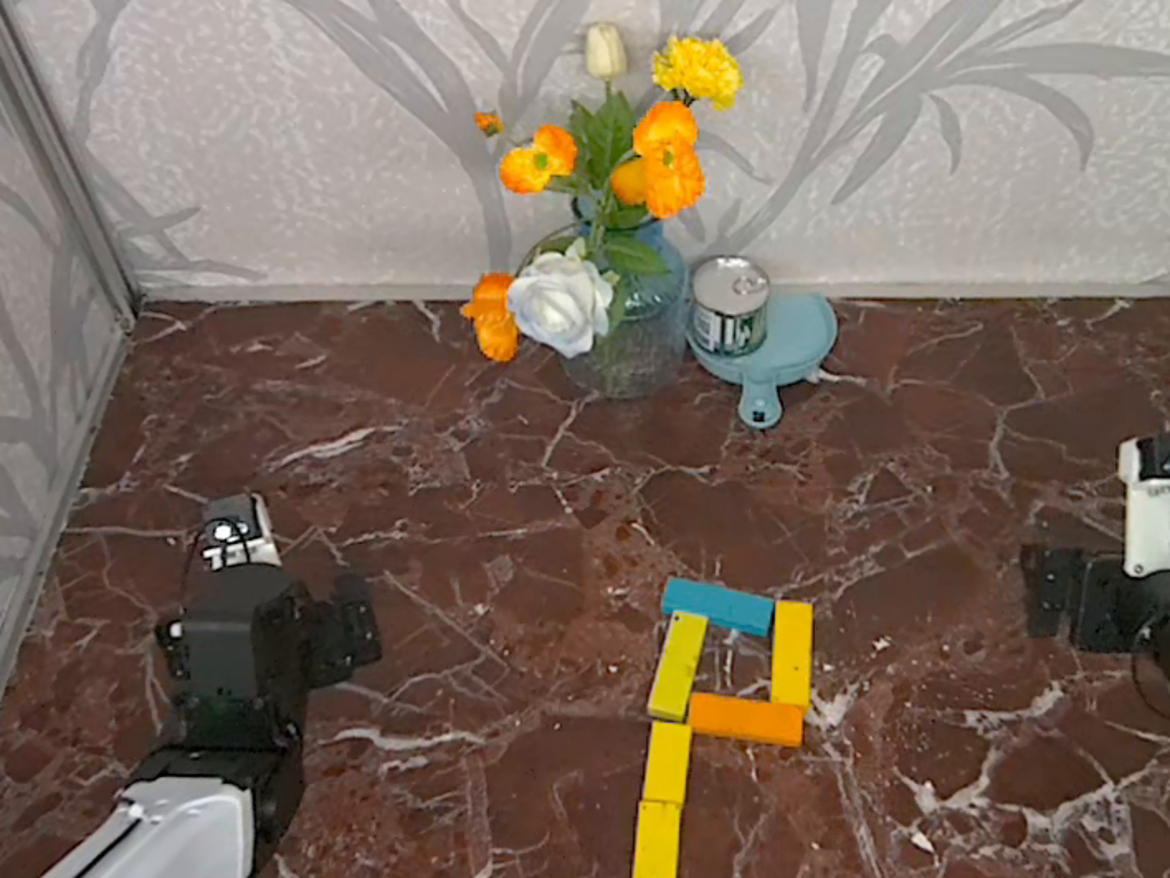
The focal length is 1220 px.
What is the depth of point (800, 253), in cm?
123.8
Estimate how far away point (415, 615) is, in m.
1.010
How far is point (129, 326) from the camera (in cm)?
124.6
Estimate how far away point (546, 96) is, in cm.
110.9
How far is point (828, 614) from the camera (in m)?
1.004
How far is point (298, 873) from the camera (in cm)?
86.8
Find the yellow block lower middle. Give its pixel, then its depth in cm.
(670, 743), 91.7 cm
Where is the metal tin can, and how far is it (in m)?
(732, 295), 1.162 m
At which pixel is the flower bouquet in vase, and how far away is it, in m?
(602, 298), 0.848 m
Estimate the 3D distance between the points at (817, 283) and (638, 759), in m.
0.548
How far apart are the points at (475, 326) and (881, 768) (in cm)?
45.1
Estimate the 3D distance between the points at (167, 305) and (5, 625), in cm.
35.4
